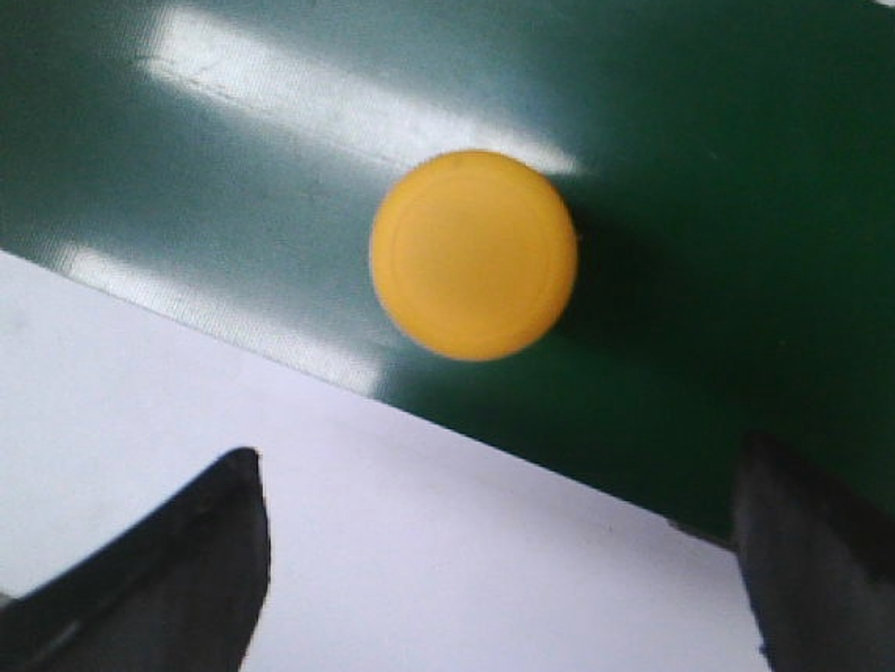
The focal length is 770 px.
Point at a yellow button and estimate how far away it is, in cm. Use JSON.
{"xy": [474, 238], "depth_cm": 13.8}
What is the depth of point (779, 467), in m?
0.100
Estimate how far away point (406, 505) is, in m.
0.293
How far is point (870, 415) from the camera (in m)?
0.209
